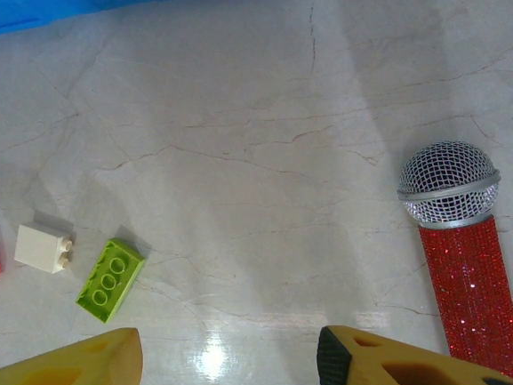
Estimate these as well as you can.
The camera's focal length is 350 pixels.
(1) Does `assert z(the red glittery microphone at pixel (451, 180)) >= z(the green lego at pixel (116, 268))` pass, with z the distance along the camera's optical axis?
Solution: no
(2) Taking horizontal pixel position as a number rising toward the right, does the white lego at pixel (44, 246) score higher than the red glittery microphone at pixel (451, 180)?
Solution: no
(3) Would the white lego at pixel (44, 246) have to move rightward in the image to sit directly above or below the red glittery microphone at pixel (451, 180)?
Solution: yes
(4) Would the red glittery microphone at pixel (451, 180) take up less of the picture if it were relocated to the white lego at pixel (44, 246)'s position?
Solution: yes
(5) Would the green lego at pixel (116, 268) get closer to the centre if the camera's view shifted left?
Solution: yes
